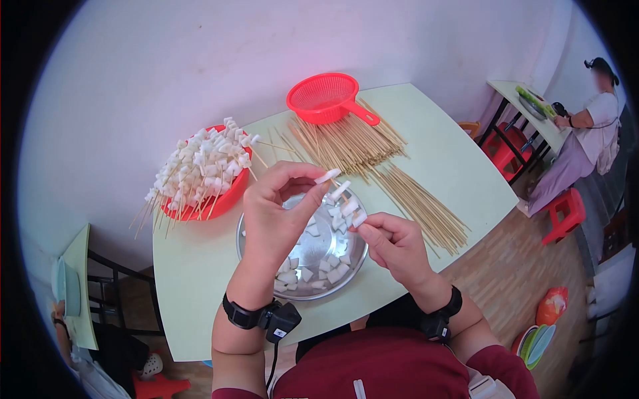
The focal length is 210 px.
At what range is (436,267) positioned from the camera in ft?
1.15

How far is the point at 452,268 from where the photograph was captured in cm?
98.1

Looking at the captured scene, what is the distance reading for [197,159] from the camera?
0.31 meters

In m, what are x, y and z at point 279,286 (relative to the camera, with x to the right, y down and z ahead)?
(-0.088, 0.156, 0.322)

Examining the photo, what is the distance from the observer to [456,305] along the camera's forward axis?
24.0 centimetres

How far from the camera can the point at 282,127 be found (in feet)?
1.80

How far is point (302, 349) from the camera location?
1.364 feet

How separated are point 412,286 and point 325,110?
1.337 ft

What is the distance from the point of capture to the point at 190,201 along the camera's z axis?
1.162 feet

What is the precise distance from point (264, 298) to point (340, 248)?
0.631 ft

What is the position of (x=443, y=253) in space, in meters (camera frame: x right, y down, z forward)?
(0.232, 0.119, 0.363)

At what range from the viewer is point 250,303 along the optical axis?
19.9 cm

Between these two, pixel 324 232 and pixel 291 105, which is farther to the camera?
pixel 291 105

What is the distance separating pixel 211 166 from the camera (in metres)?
0.35

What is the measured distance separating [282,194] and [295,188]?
1.7cm

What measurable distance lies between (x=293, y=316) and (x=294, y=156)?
37.0 cm

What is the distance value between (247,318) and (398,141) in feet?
1.68

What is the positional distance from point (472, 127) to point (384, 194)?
938 millimetres

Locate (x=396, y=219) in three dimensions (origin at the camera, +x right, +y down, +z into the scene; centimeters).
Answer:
(7.7, 2.8, 23.0)
